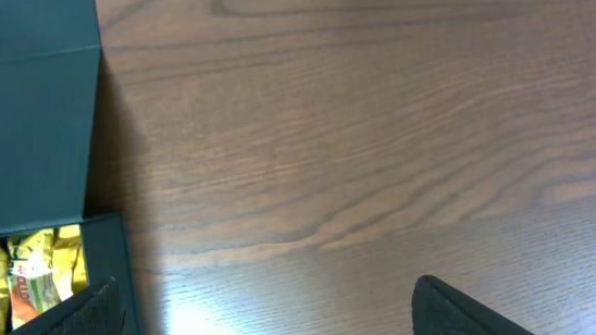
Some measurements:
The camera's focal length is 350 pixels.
Before approaching the lid @ (10,45), how far must I move horizontally and vertically to be lined up? Round it.
Answer:
25 cm to the left and 4 cm up
I need the approach-axis distance from the fingertips to the lid @ (10,45). Round it.
Answer:
30 cm
